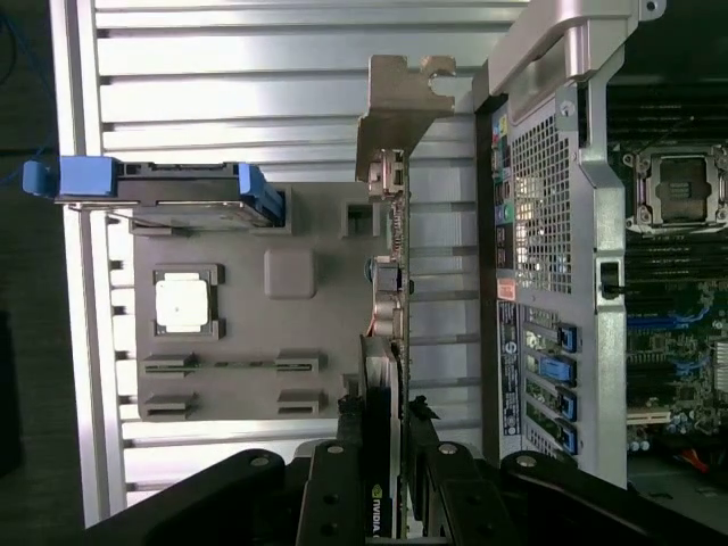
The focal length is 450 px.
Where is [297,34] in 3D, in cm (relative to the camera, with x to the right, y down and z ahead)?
(-5.8, -21.4, 39.0)

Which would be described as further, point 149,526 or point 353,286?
point 353,286

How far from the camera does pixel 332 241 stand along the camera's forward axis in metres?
0.393

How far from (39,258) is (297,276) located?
1298mm

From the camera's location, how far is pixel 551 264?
287mm

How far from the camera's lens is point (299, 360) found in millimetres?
372

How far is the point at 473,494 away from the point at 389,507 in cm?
6.1

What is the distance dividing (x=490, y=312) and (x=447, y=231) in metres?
0.081

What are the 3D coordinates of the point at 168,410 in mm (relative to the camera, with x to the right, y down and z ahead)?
(-163, 110, 373)

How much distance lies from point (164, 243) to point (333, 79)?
206 mm

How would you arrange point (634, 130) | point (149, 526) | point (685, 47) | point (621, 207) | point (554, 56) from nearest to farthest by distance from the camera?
point (149, 526) < point (621, 207) < point (554, 56) < point (685, 47) < point (634, 130)

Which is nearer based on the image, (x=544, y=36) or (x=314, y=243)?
(x=544, y=36)

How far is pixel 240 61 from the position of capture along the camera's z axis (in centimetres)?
38.9

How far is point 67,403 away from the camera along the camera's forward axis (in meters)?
1.239

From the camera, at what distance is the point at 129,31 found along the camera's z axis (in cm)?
38.7

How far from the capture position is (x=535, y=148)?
1.006ft

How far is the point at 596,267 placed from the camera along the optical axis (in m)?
0.238

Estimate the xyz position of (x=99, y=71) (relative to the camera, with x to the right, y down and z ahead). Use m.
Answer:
(-0.230, -0.181, 0.387)

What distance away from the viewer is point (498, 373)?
392 mm

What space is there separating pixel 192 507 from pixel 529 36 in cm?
30.0

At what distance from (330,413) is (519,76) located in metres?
0.301

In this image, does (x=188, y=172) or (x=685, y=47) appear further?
(x=685, y=47)

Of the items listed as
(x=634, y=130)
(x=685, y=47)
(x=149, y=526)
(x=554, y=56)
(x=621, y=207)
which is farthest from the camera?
(x=634, y=130)
